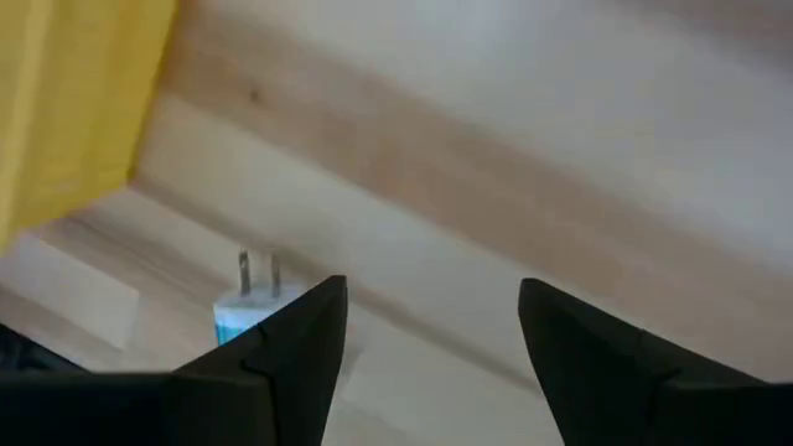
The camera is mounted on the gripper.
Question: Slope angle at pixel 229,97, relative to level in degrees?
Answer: About 0°

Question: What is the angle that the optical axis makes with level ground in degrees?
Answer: About 74°

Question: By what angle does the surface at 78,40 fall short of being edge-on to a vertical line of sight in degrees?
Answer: About 13°

